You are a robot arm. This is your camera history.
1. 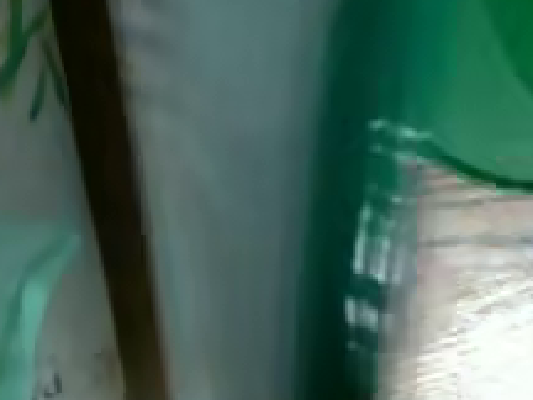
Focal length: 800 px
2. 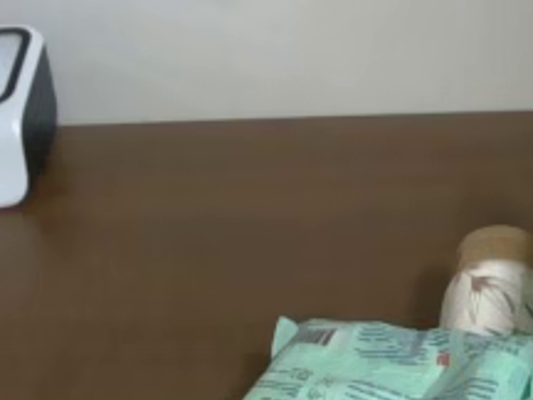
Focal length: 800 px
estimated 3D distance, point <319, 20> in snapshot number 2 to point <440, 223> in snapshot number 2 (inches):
7.9
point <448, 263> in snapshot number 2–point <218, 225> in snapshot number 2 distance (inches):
5.6
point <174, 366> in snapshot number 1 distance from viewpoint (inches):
7.8
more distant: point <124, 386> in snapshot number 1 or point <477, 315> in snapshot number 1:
point <477, 315> in snapshot number 1
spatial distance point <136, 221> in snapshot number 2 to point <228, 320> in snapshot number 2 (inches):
4.9
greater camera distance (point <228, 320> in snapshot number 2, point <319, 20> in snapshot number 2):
point <319, 20> in snapshot number 2
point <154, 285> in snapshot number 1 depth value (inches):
7.5
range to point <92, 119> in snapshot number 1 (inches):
6.9
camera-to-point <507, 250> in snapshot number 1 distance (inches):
8.0
